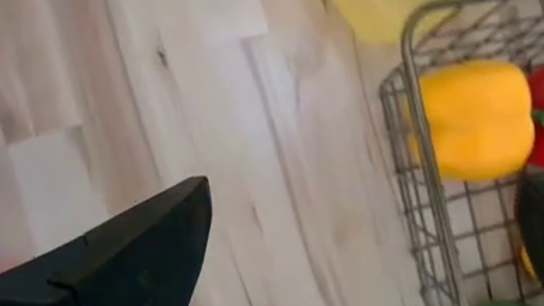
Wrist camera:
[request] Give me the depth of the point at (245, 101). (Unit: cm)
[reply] About 31.1 cm
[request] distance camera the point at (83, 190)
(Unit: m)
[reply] About 0.298 m
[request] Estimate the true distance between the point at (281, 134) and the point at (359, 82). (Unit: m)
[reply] About 0.067 m
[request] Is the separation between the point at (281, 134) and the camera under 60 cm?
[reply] Yep
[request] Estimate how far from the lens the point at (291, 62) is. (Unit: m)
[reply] About 0.315 m
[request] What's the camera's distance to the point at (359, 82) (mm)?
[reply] About 320 mm
